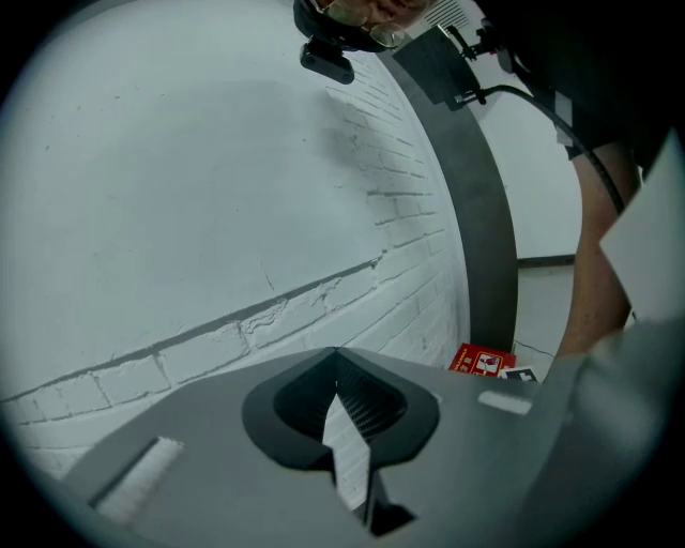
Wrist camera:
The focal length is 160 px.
Compute the depth of the dark post in camera coordinates. [inches]
Not visible? Then just say "skip". Answer: 20.0
If I'm looking through this camera, how far away is the surface at <351, 218> in inches? Answer: 10.6
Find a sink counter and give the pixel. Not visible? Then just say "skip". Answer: skip
Where along the depth axis is the surface at <485, 283>, counting from the camera in inches? Answer: 21.7
